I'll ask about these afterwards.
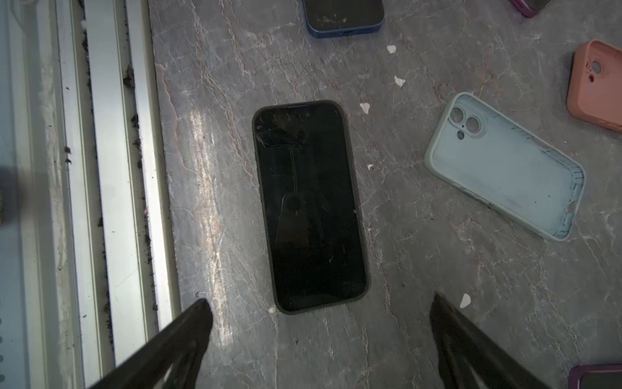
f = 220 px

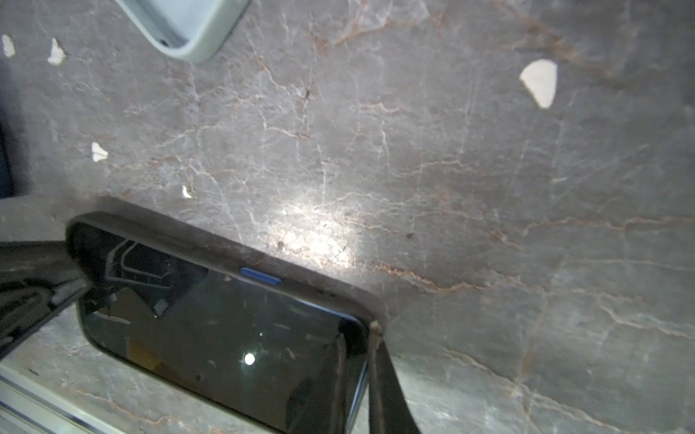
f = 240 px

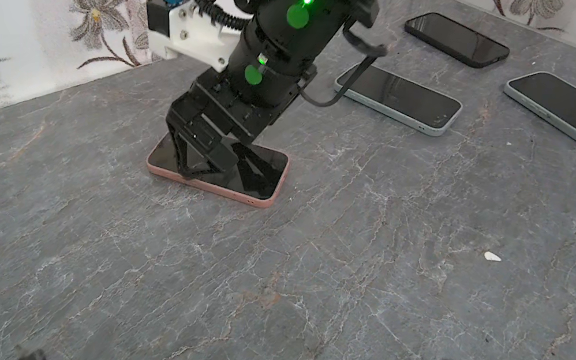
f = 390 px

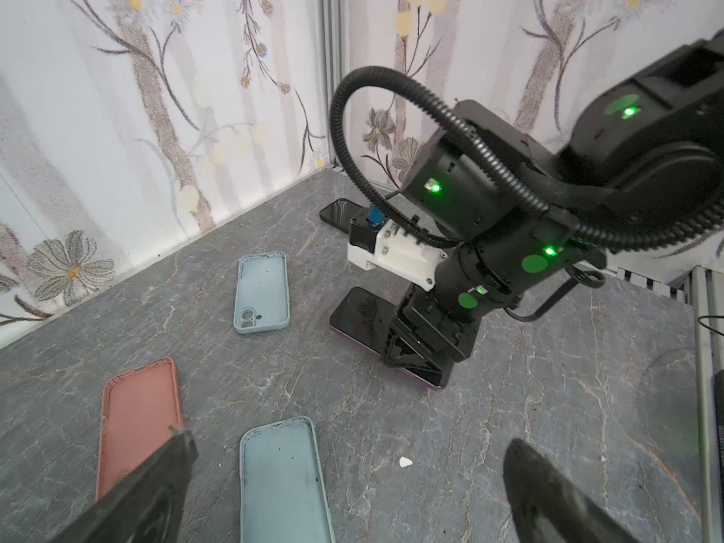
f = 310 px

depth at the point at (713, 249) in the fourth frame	50 cm
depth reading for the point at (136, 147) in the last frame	47 cm
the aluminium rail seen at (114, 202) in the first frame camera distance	16 cm
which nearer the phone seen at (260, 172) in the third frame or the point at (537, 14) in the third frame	the phone seen at (260, 172) in the third frame
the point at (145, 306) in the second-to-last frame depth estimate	31 cm
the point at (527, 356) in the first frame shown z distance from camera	19 cm
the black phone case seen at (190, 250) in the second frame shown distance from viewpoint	11 cm
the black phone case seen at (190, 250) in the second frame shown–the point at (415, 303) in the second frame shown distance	10 cm
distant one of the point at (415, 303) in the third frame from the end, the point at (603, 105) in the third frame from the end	the point at (415, 303) in the third frame from the end
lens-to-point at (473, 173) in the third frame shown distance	44 cm
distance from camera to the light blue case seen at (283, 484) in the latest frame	29 cm
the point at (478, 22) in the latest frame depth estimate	53 cm
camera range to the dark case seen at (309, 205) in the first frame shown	17 cm
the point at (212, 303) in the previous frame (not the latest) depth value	32 cm
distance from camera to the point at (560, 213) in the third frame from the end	8 cm
